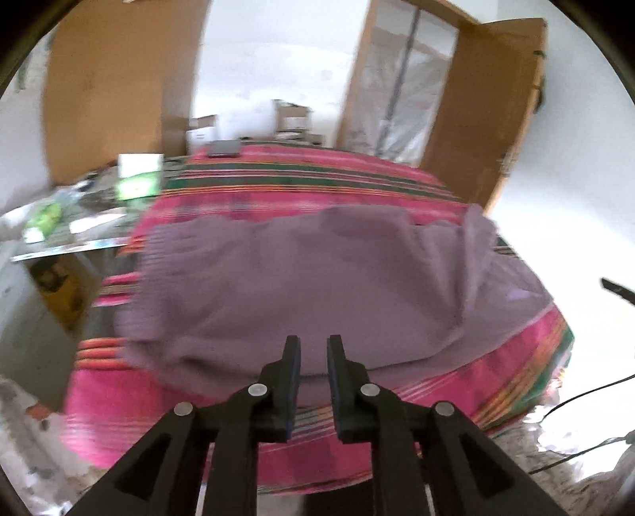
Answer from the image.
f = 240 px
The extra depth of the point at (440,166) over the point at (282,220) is 1.261 m.
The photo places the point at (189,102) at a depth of 1.024 m.
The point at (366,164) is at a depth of 0.631 m.
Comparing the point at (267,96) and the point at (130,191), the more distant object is the point at (267,96).
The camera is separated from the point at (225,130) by 1.287 m.
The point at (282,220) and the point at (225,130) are 1.464 m apart.
